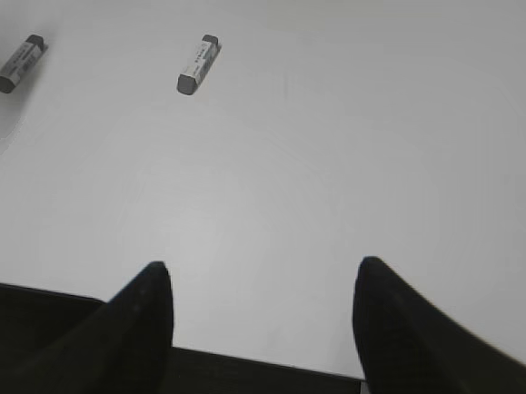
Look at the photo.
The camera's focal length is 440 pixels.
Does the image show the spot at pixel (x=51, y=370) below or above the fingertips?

below

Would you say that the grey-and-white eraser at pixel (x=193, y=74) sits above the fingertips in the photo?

yes

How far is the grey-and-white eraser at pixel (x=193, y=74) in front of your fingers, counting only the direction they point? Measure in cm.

32

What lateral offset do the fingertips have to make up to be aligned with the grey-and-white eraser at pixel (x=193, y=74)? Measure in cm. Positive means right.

-6

